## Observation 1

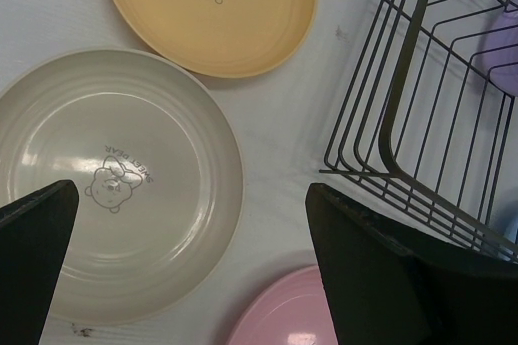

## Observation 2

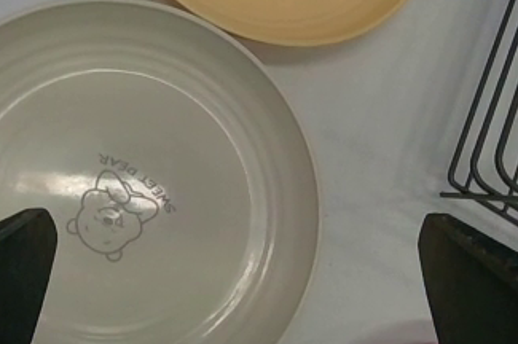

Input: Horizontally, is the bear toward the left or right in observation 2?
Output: Left.
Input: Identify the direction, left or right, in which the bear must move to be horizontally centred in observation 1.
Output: Right.
